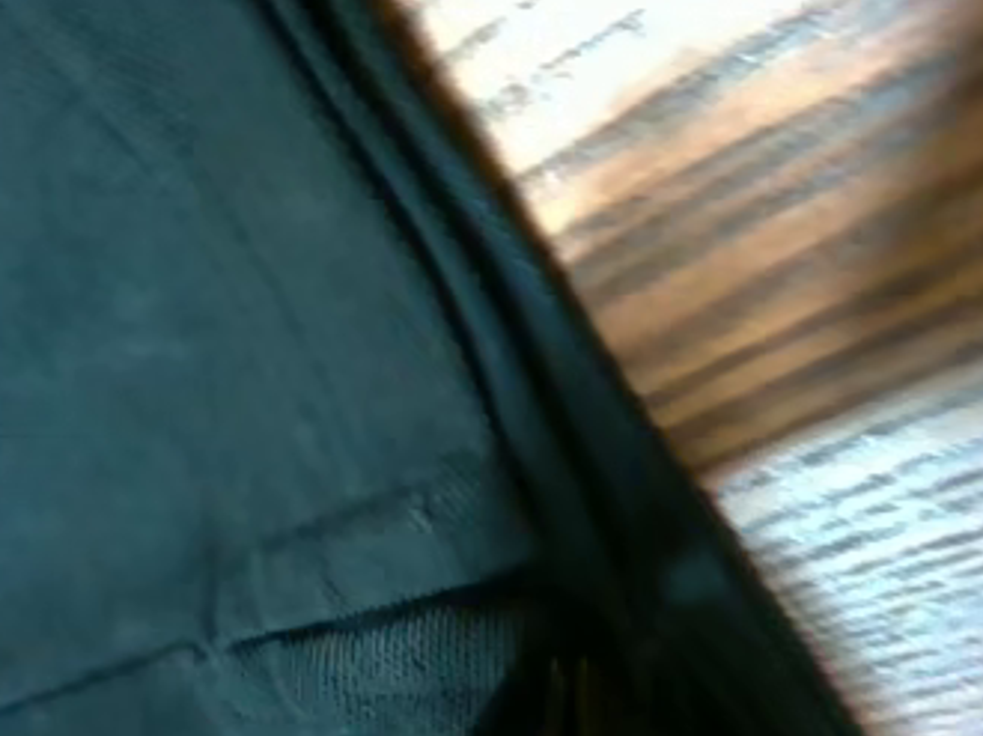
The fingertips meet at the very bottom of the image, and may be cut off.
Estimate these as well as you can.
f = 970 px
displacement to the grey garment located at (55, 430), fingertip origin, gripper axes
A rough figure will do. Approximately 3 in to the left, 0 in up and 1 in forward.
